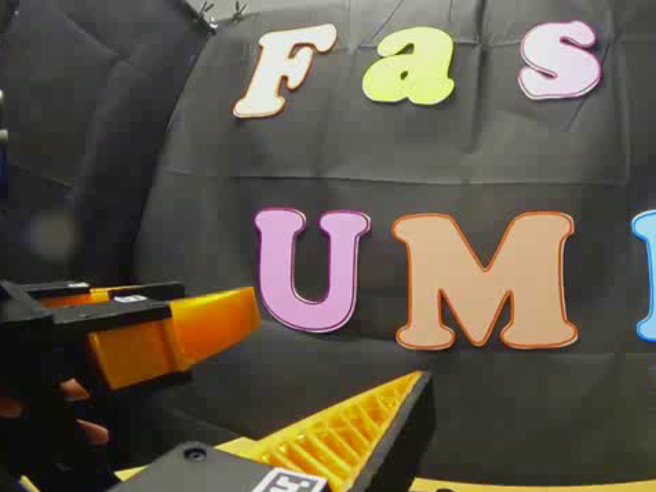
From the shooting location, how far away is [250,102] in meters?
1.284

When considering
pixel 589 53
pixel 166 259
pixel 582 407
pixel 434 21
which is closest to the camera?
pixel 582 407

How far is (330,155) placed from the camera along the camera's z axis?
108.7cm

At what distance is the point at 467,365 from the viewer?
0.828 metres

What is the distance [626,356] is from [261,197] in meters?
0.931

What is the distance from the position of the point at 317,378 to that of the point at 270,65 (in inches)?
38.84

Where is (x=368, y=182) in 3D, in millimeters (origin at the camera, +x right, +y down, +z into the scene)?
(90, -161, 1016)

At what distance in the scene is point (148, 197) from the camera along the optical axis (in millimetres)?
1415

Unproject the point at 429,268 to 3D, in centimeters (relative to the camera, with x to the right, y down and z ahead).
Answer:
(20.4, 4.9, 90.2)

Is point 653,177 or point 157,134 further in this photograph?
point 157,134

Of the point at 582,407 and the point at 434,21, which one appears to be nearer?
the point at 582,407

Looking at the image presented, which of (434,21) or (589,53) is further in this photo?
(434,21)

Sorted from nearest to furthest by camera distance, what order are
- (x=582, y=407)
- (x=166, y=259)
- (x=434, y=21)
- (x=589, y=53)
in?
(x=582, y=407), (x=589, y=53), (x=434, y=21), (x=166, y=259)

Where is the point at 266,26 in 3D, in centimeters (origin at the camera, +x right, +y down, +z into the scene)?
(-27.6, -79.0, 136.8)

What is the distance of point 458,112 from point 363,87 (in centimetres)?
28.4

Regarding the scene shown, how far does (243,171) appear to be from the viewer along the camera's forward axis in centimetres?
121.5

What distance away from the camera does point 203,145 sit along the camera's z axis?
1.331 metres

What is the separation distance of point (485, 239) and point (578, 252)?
0.186 m

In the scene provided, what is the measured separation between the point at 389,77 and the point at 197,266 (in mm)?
757

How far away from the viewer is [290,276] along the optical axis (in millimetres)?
1062

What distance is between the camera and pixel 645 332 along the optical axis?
67.4cm

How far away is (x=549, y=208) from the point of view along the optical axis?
807mm

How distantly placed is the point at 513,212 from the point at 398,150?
31.2cm
